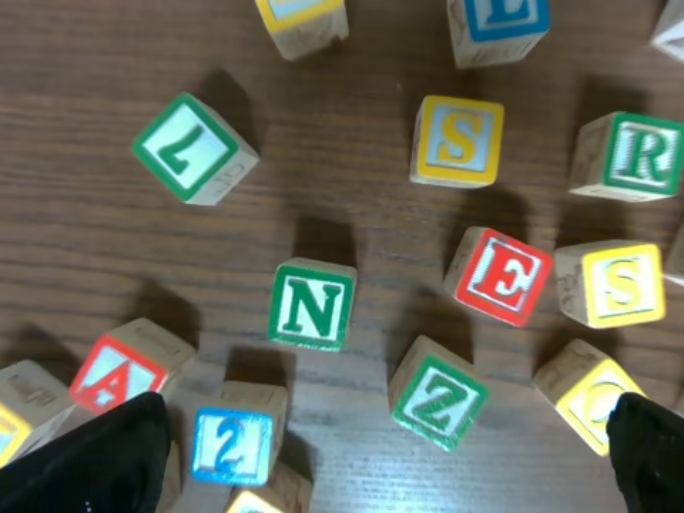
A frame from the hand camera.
> Along the viewing direction, how far away is the point at (203,428)?
[A] 26.7 cm
[B] 18.3 cm
[C] 39.0 cm
[B] 18.3 cm
> Depth of the point at (133,104) from the viewer?
[A] 12.7 cm
[B] 20.6 cm
[C] 33.4 cm
[D] 7.9 cm
[B] 20.6 cm
> What's the as-the-crow-flies distance from the point at (203,428) to the point at (133,104)?
[A] 6.6 cm
[B] 13.8 cm
[C] 28.7 cm
[B] 13.8 cm
> Would you say the point at (221,178) or the point at (63,208) is farther from the camera?
[A] the point at (221,178)
[B] the point at (63,208)
[B] the point at (63,208)
> Estimate how far the point at (221,178) lies from the point at (418,439) in the physical scene.
[A] 14.2 cm
[B] 7.2 cm
[C] 28.2 cm
[A] 14.2 cm
